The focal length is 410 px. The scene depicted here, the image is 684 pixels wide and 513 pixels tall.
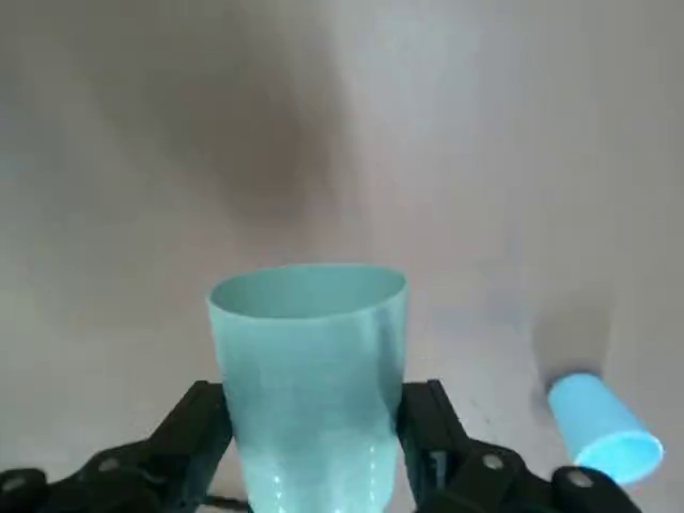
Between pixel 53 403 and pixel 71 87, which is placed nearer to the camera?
pixel 71 87

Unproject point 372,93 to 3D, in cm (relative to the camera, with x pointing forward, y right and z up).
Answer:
(29.0, 1.9, 11.8)

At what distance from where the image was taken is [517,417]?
0.464 meters

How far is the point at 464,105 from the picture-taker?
0.969 ft

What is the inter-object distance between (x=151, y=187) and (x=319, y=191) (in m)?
0.131

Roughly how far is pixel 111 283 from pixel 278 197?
0.174 meters

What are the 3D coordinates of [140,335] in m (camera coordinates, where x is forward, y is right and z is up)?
(0.395, -0.196, -0.071)

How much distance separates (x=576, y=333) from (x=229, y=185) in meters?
0.354

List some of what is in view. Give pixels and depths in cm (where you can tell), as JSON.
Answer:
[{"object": "sky-blue cup", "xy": [601, 433], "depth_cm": 36.1}, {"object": "green IKEA cup", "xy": [311, 364]}]

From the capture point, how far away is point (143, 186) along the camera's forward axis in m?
0.320

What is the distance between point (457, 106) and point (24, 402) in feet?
1.696

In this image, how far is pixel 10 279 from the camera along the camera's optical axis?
0.361 metres

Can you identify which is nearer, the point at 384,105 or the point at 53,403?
the point at 384,105

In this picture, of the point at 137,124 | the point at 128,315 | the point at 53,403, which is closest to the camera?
the point at 137,124

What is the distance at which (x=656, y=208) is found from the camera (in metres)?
0.339

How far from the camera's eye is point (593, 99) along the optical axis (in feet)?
0.969

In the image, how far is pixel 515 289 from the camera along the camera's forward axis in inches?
14.81

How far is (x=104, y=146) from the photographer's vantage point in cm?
30.5
